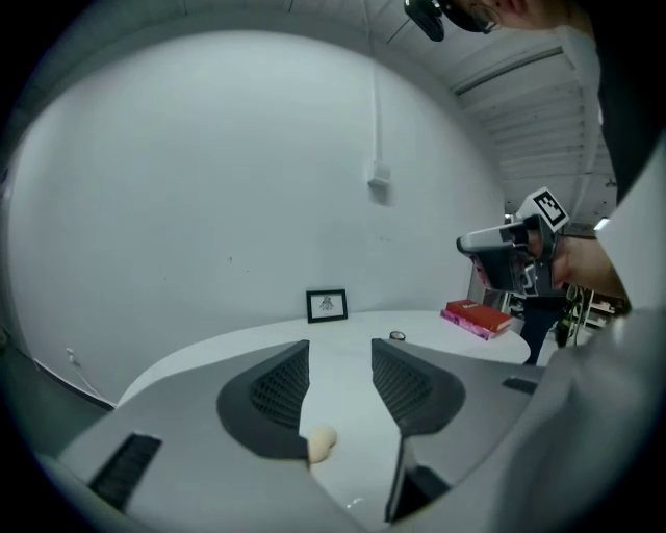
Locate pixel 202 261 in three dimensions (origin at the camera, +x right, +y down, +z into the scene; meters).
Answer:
(-0.428, -0.013, 0.415)

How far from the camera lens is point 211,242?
42.0 cm

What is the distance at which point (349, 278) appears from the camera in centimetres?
61.5

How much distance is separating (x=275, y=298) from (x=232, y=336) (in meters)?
0.186

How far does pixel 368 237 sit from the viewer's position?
2.038 feet

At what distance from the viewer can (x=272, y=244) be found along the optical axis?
49.3cm

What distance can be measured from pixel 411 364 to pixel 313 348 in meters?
0.388

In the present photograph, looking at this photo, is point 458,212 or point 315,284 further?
point 458,212

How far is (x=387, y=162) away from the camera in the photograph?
604mm

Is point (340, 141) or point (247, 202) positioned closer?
point (247, 202)

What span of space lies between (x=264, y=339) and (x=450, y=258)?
3.487ft

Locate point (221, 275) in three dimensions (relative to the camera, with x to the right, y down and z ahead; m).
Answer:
(-0.372, 0.031, 0.444)

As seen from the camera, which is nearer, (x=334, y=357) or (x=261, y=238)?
(x=334, y=357)

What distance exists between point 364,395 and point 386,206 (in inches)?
25.71

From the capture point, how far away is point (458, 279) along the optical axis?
939 mm

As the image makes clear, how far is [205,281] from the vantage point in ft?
1.396

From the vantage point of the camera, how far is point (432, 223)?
0.755 metres

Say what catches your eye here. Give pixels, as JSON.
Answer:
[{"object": "sponge", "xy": [321, 442]}]
